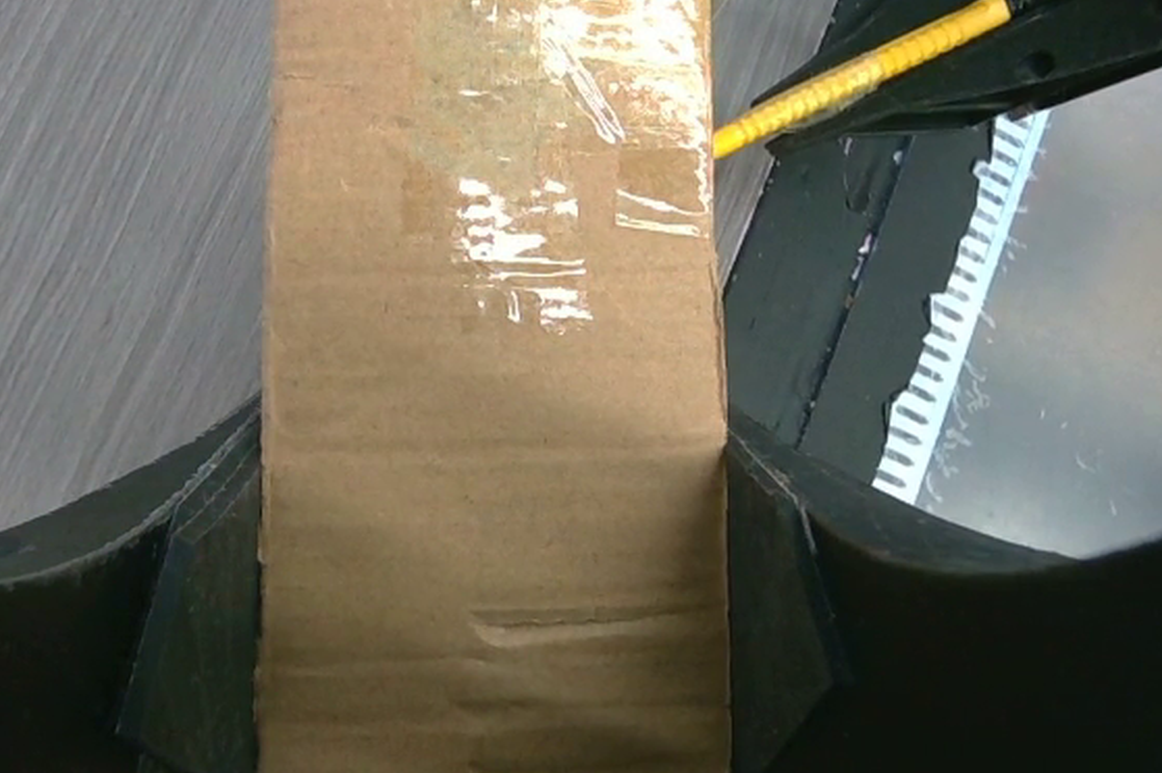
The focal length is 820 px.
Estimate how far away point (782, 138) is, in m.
0.28
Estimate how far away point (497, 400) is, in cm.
10.4
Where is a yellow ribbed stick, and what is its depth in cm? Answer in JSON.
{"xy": [847, 84], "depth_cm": 24.8}
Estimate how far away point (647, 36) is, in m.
0.11
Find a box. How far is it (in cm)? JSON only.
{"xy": [495, 589], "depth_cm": 10.1}
